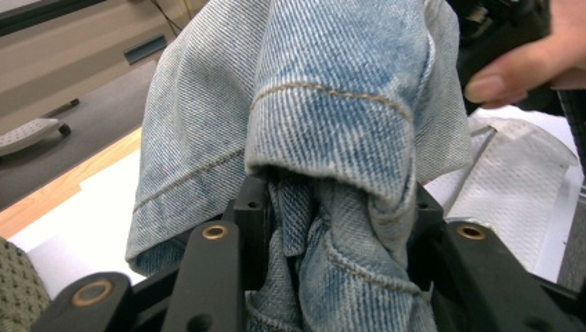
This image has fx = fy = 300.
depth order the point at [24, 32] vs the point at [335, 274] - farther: the point at [24, 32]
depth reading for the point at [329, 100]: 6.5cm
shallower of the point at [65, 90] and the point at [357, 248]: the point at [357, 248]
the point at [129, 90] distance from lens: 189.7cm
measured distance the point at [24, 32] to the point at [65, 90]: 23.4cm
